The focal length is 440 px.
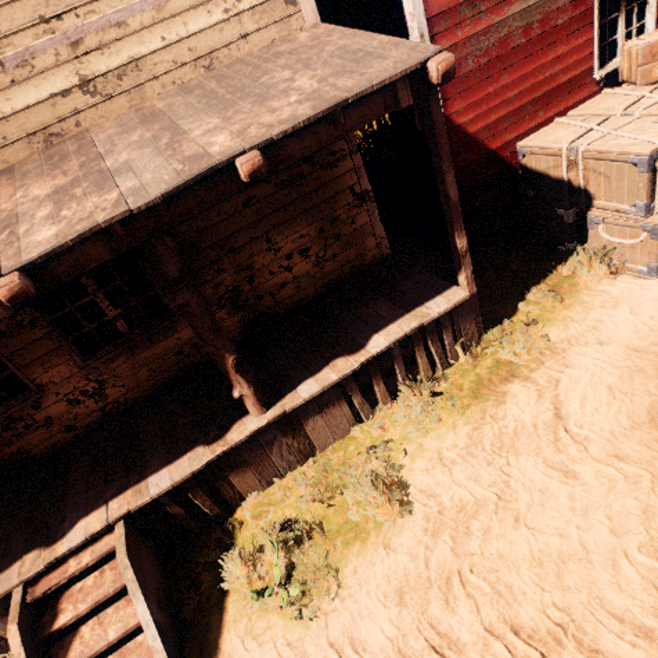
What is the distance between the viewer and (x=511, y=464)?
185 inches

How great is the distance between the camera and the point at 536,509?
168 inches

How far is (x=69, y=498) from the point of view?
207 inches

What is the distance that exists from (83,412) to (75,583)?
84.8 inches

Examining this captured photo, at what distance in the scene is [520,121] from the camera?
758 centimetres

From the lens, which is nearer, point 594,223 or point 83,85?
point 83,85

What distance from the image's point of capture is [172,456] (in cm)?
522

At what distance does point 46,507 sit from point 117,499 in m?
1.09

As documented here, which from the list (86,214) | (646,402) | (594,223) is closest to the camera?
(86,214)

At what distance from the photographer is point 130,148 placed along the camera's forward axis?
4238 millimetres

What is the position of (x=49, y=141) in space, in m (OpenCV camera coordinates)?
(-3.02, -2.00, 4.87)

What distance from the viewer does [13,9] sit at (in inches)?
173

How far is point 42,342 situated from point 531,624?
608cm

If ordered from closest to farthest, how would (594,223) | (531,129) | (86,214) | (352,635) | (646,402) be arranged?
(86,214) < (352,635) < (646,402) < (594,223) < (531,129)

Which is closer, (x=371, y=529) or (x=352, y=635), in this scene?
(x=352, y=635)

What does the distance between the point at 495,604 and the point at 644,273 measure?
195 inches

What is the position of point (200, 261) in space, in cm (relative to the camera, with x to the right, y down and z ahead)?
(-175, -90, 604)

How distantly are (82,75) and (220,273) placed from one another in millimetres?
2623

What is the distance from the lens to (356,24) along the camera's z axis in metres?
7.37

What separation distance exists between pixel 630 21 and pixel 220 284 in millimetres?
9418

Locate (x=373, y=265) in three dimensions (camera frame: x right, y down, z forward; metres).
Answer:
(0.71, -1.01, 7.18)

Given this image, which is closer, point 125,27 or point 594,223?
point 125,27

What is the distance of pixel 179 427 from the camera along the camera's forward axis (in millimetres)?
5611
